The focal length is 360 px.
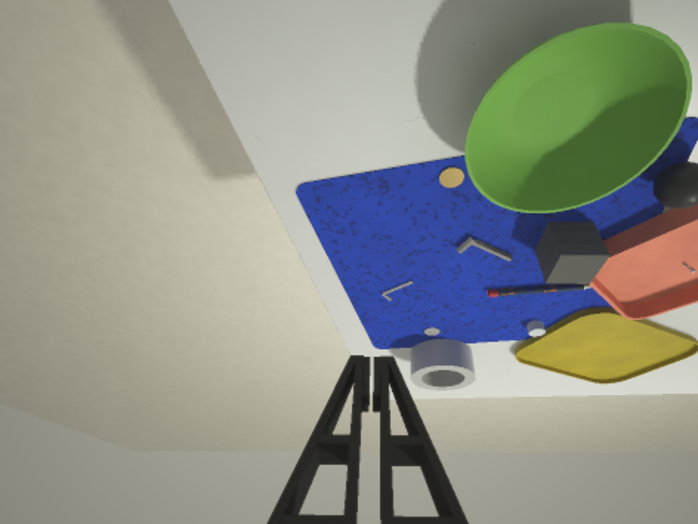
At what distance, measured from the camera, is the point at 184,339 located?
8.000 ft

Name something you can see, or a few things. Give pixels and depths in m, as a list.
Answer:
- block (571, 252): 0.358 m
- hex key (484, 247): 0.419 m
- ball (682, 185): 0.295 m
- bowl (578, 117): 0.291 m
- coin (451, 176): 0.353 m
- cap (536, 327): 0.539 m

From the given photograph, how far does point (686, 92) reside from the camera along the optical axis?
0.227 meters

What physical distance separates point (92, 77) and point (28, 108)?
0.286 metres

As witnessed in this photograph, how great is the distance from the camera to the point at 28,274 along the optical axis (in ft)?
6.505

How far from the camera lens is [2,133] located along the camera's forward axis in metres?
1.309

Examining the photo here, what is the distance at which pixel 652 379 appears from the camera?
678 mm

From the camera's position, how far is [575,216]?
0.379m

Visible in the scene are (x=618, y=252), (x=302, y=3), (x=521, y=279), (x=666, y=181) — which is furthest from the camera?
(x=521, y=279)

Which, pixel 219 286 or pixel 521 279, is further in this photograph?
pixel 219 286

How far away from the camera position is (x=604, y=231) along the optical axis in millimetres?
391

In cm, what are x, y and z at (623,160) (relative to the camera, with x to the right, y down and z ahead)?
(23.3, -8.6, 28.7)

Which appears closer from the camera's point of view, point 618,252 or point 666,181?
point 666,181

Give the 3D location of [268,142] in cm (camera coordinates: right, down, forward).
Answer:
(-7.5, -11.4, 35.0)

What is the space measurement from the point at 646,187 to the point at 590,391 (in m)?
0.585

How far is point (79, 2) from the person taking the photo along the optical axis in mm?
963

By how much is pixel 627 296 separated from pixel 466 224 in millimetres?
279

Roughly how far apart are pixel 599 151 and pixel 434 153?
144 millimetres
